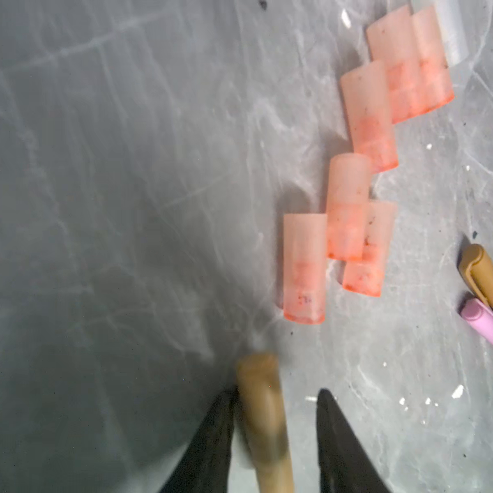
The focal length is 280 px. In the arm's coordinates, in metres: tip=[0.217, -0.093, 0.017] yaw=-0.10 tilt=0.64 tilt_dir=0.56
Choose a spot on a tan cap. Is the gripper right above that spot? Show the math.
Tan cap: pixel (260, 384)
Where the gripper would land: (273, 409)
Offset right in the image ≈ -0.007 m
Offset up in the image ≈ 0.012 m
Image right, in the arm's axes = (cos(yaw), sin(yaw)) = (cos(-0.10), sin(-0.10)) = (0.995, -0.100)
Image up, in the arm's axes = (-sin(yaw), cos(yaw)) = (0.100, 0.995)
Move = offset right * image right + offset up * image up = -0.007 * (0.995, -0.100) + 0.012 * (0.100, 0.995) = (-0.006, 0.013) m
New position = tip + move = (0.217, -0.093) + (-0.006, 0.013) = (0.211, -0.080) m
Length of the move = sqrt((-0.006)^2 + 0.013^2) = 0.014 m
Lined up (within 0.02 m)? 0.014 < 0.02, so yes
